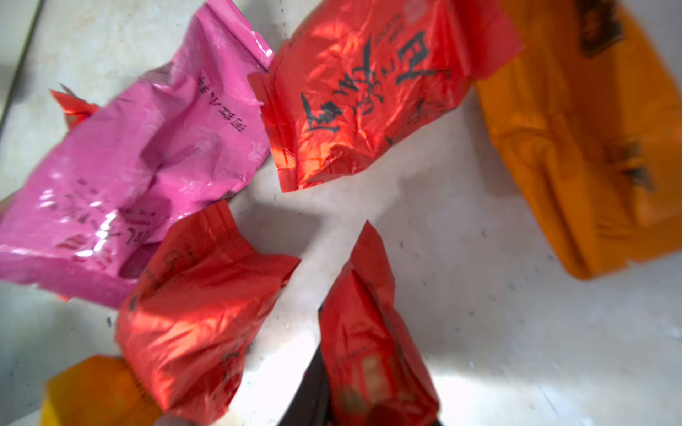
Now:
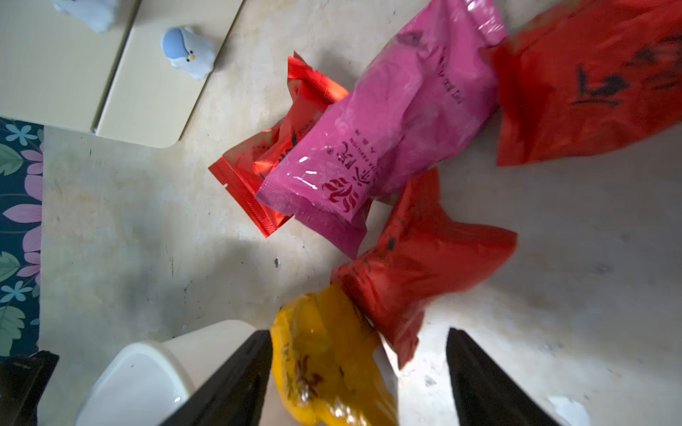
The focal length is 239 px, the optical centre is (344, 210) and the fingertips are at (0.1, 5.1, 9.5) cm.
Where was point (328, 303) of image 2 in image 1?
[74, 385]
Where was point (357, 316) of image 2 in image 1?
[135, 384]
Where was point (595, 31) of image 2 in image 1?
[305, 61]
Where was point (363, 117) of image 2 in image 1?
[89, 164]
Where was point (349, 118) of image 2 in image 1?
[67, 167]
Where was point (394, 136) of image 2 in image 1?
[135, 180]
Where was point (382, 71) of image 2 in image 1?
[110, 110]
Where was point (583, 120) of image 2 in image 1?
[319, 147]
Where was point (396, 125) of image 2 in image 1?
[132, 168]
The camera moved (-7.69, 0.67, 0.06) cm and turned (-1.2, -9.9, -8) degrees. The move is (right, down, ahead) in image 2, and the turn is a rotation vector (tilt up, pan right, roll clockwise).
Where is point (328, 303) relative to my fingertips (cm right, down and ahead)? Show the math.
In image 1: (74, 385)
Lens distortion: small
Corrected for the turn = (74, 385) rotated by (1.2, 9.9, 8) degrees = (139, 321)
Disparity in x = 139 - 328 = -189 px
Pixels from centre = 139 - 344 = -205 px
Depth = (focal length × move right - pixels from centre × move ahead) / disparity = (239 × (-7.69) - (-205) × 0.06) / (-189) = (-1837.91 - (-12.3)) / (-189) = -1825.61 / (-189) = 9.7 cm
Right of the camera ≈ -0.6 cm
Down from the camera ≈ 3.5 cm
From the fingertips = (right, down, depth) - fingertips = (-0.6, 3.5, 9.7) - (0.1, 5.1, 9.5) = (-0.7, -1.6, 0.2) cm
Between the fingers? maybe
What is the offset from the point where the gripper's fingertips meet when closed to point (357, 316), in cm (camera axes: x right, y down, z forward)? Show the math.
In image 1: (135, 384)
Lens distortion: small
Corrected for the turn = (135, 384) rotated by (1.2, 9.9, 8) degrees = (183, 332)
Disparity in x = 183 - 357 = -174 px
Pixels from centre = 183 - 344 = -161 px
Depth = (focal length × move right - pixels from centre × move ahead) / disparity = (239 × (-7.69) - (-161) × 0.06) / (-174) = (-1837.91 - (-9.66)) / (-174) = -1828.25 / (-174) = 10.5 cm
Right of the camera ≈ 0.6 cm
Down from the camera ≈ 4.4 cm
From the fingertips = (right, down, depth) - fingertips = (0.6, 4.4, 10.5) - (0.1, 5.1, 9.5) = (0.5, -0.7, 1.0) cm
Between the fingers? maybe
